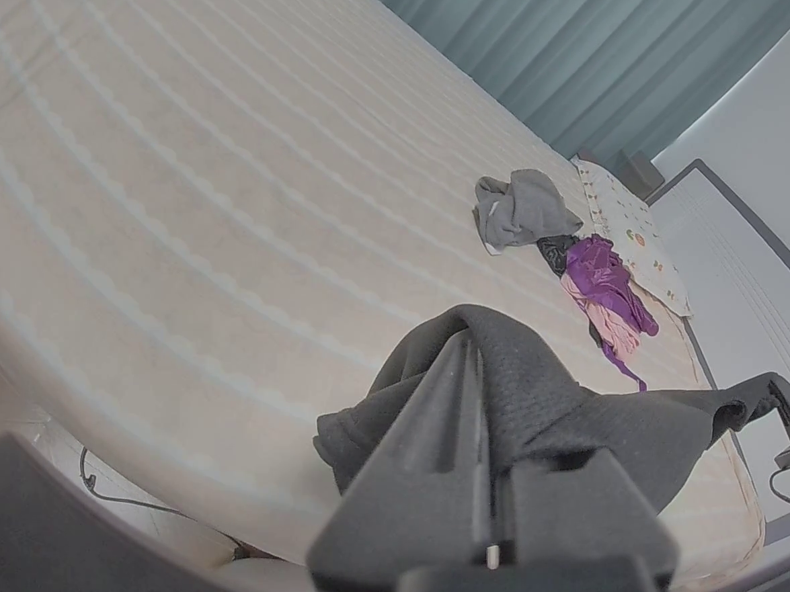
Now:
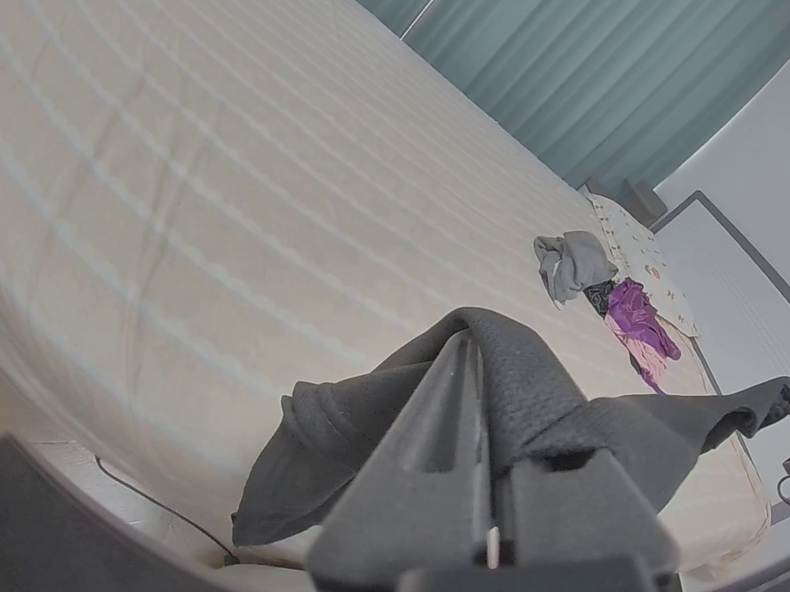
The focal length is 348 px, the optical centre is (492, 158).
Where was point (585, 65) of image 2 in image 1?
[571, 24]
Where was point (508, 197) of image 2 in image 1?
[457, 138]
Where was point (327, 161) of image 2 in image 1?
[220, 61]
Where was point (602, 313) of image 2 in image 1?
[557, 271]
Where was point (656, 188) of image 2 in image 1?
[654, 159]
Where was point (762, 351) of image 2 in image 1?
[765, 334]
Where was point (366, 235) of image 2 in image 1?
[233, 126]
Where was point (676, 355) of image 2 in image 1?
[653, 330]
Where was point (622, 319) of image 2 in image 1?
[581, 279]
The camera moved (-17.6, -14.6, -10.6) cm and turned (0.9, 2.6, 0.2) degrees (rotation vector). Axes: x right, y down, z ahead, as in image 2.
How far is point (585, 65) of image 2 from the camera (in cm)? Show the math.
Match in image 1: (571, 24)
Lens distortion: too large to triangulate
Estimated depth ≈ 173.4 cm
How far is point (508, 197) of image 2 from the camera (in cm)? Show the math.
Match in image 1: (457, 138)
Lens distortion: small
Without the rotation = (457, 138) rotated by (-0.9, -2.6, -0.2) degrees = (441, 144)
Parallax in x = 441 - 508 = -67 px
Pixels from centre = 441 - 492 = -51 px
Depth = (focal length * move right - pixels from centre * move ahead) / parallax = (348 * (-17.6) - (-51) * (-10.6)) / (-67) = (-6124.8 - 540.6) / (-67) = -6665.4 / (-67) = 99.5 cm
